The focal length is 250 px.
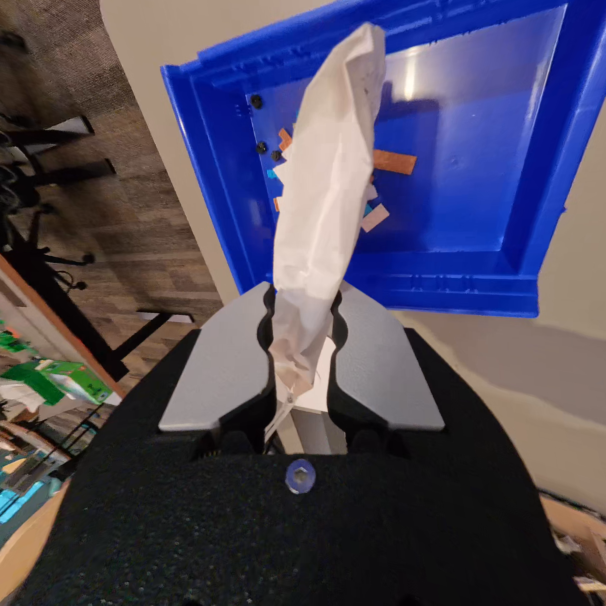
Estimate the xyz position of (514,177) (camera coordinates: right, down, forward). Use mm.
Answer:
(197, -117, 237)

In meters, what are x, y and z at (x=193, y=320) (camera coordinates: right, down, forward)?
(-0.836, 0.131, 1.939)

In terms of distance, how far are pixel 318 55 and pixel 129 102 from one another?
4.700 ft

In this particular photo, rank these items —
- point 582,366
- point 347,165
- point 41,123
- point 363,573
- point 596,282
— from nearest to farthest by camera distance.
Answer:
point 363,573 < point 347,165 < point 596,282 < point 582,366 < point 41,123

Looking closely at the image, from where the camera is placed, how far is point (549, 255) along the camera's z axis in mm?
266

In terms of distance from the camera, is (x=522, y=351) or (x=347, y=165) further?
(x=522, y=351)

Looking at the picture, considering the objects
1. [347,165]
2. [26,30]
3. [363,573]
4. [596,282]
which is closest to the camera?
[363,573]

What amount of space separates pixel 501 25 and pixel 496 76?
0.030 metres

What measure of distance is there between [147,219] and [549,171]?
1.780 meters

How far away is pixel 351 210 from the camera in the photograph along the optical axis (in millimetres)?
92

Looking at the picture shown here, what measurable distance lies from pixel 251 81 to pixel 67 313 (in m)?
1.460

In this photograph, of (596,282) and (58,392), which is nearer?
(596,282)

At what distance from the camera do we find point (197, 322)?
1.958 metres

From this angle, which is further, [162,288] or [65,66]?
[162,288]

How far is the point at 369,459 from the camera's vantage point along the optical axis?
5.2 centimetres

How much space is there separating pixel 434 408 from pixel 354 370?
23mm

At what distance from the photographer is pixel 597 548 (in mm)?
488

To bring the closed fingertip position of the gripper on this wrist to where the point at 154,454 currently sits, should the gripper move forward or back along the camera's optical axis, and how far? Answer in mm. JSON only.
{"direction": "back", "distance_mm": 87}

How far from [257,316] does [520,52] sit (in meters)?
0.285

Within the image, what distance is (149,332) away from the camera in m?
1.870

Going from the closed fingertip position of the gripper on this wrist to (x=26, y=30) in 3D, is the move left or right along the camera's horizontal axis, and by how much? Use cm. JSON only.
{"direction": "left", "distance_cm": 120.5}

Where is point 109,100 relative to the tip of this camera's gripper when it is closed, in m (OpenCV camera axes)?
(-0.897, -0.926, 1.032)

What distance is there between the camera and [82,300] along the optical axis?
2.329 meters

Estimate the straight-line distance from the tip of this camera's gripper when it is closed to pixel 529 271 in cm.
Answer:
22.8

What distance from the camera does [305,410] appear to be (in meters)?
0.594

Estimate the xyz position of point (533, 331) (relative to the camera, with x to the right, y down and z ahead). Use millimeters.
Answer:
(287, 36, 316)

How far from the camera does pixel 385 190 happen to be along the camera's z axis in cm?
27.8
